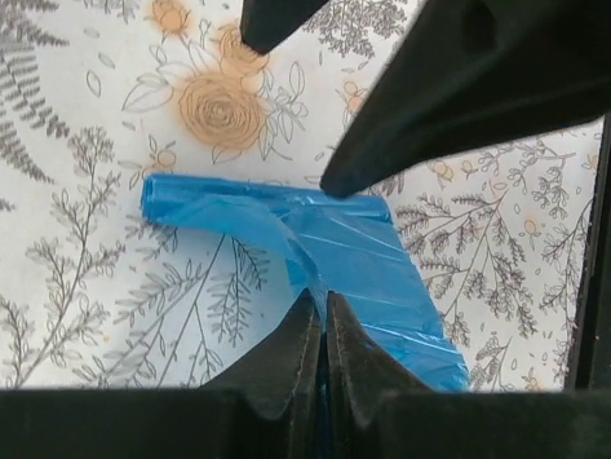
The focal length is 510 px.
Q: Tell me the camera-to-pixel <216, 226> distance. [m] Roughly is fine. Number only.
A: 0.22
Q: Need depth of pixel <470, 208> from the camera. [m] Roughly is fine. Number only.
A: 0.29
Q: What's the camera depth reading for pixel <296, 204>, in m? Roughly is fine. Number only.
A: 0.24
